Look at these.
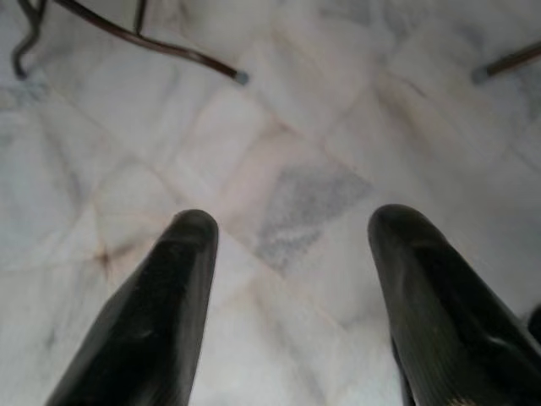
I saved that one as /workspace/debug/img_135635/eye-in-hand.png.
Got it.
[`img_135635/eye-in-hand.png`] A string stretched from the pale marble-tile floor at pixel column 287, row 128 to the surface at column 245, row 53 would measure 9 in.
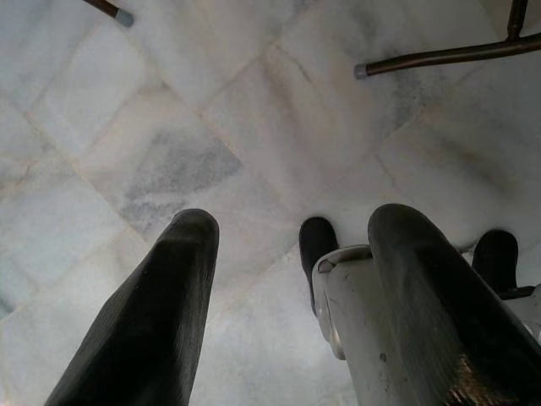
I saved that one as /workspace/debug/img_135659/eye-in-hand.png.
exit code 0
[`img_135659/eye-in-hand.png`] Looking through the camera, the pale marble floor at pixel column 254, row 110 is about 25 in away.
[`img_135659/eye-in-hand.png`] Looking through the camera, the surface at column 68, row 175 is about 26 in away.
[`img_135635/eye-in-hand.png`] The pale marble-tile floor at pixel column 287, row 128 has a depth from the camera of 28 in.
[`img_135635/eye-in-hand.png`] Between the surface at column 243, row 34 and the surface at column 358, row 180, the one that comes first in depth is the surface at column 358, row 180.
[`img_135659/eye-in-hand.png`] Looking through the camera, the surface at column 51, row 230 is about 27 in away.
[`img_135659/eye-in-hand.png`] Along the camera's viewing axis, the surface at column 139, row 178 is 26 in out.
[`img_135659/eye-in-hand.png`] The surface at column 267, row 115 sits 25 in from the camera.
